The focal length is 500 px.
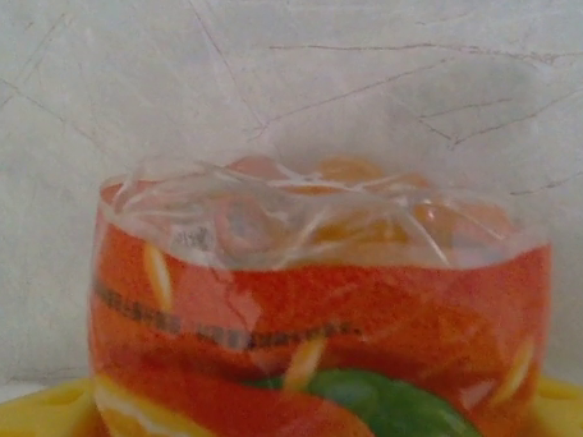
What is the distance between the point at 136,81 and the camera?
0.116 meters

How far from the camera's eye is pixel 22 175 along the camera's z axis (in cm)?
13.1

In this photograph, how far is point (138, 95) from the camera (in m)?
0.117

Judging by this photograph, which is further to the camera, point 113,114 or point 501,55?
point 113,114

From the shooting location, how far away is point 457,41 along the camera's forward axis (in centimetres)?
9.5

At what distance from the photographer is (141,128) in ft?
0.387

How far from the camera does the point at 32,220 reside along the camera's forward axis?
0.132 m

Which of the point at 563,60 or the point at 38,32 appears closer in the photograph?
the point at 563,60

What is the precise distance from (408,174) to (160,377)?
0.065 m

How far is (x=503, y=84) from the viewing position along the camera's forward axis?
0.094 meters

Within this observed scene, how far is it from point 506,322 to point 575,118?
52 millimetres

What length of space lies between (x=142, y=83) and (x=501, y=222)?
84 millimetres

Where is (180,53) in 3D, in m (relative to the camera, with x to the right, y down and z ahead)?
(-0.025, -0.037, 0.112)

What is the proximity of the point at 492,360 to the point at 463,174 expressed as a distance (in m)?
0.049

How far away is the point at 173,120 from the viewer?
11.5cm

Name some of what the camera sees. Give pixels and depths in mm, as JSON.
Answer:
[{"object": "table", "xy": [303, 51], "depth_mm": 104}, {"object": "orange bottle", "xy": [322, 371], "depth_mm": 54}]

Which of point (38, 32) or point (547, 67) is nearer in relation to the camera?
point (547, 67)

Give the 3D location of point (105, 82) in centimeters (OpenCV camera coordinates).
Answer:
(-4.4, -3.2, 11.8)
